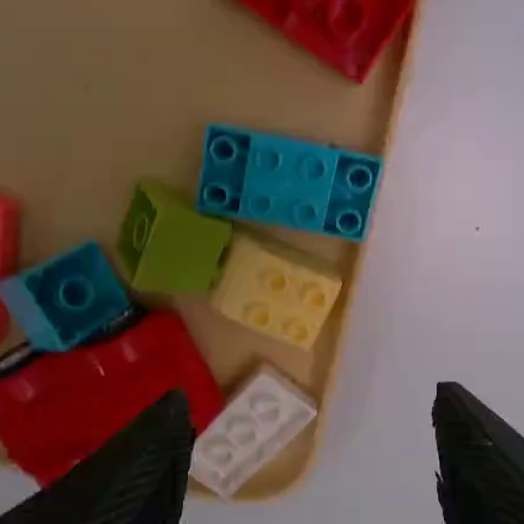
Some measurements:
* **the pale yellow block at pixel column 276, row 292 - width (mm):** 45
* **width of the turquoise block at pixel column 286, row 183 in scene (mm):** 32
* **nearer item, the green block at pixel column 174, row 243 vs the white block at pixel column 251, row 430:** green block
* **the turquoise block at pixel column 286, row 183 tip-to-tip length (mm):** 64
